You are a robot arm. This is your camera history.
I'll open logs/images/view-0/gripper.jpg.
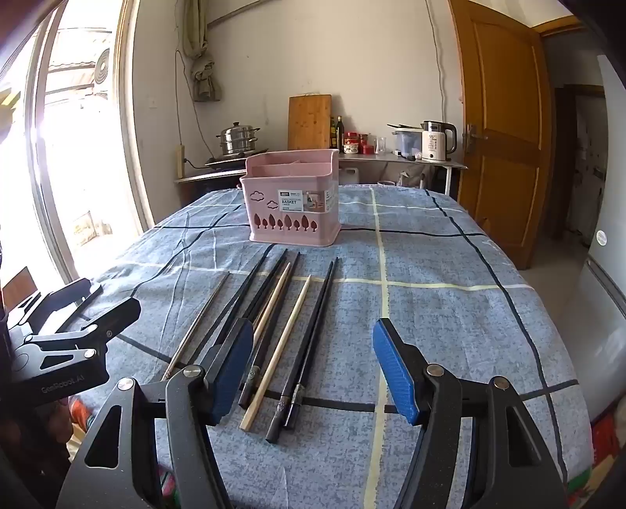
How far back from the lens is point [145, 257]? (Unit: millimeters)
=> 381
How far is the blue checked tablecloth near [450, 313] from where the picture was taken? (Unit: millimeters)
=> 221
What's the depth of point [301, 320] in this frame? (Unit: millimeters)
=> 240
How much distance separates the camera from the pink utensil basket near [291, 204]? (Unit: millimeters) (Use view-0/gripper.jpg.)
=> 355
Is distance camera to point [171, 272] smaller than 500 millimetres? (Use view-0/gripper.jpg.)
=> Yes.
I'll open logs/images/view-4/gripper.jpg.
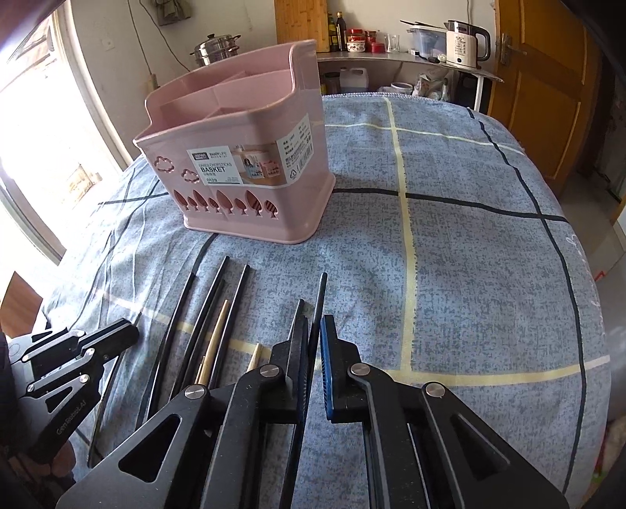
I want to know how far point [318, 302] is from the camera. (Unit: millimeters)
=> 143
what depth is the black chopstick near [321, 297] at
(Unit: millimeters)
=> 148
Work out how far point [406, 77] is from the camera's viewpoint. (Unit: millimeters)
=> 1024
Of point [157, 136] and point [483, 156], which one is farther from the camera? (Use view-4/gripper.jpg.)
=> point [483, 156]
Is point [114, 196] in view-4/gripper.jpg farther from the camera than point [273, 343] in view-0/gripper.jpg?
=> Yes.
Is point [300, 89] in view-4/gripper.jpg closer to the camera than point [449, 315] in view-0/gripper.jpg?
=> Yes.
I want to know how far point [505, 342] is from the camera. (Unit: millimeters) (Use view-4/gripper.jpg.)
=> 114
